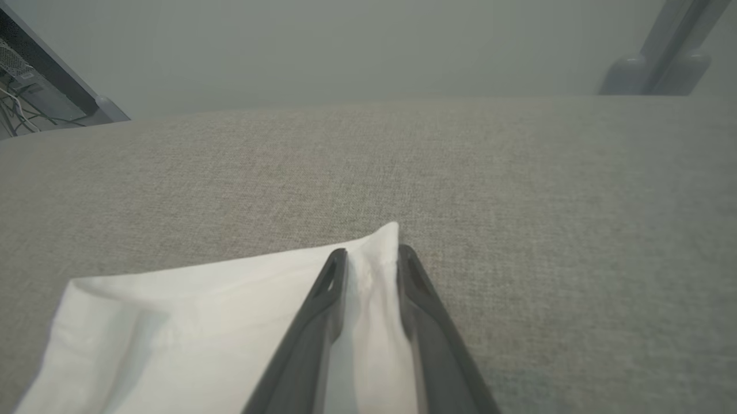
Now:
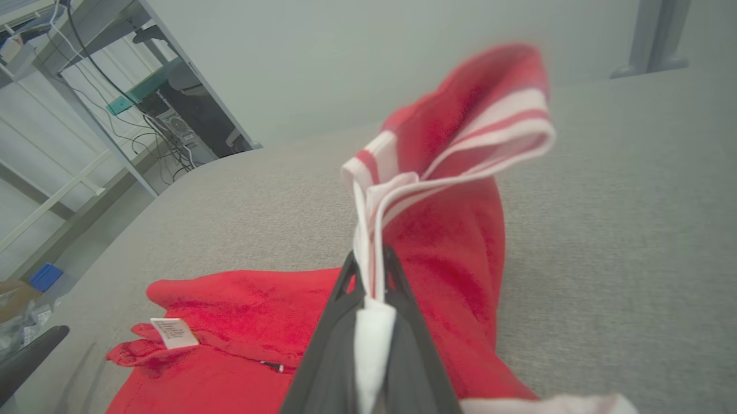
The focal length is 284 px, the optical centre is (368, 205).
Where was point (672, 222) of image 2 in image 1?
out of view
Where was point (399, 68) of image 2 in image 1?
[309, 16]
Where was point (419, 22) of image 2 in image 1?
out of view
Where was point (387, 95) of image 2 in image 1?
[291, 57]
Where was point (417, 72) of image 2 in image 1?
[338, 28]
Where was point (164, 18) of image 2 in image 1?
out of view
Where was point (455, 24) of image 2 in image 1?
out of view
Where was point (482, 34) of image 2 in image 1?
out of view
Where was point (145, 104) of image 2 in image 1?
out of view
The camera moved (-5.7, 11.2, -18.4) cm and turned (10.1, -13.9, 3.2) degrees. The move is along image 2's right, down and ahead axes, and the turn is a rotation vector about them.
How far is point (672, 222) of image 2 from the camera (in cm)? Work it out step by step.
In image 1: out of view, so can't triangulate
Estimated depth ~ 16.1 cm
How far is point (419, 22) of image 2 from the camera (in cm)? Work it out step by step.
In image 1: out of view, so can't triangulate
Estimated depth ~ 49.9 cm
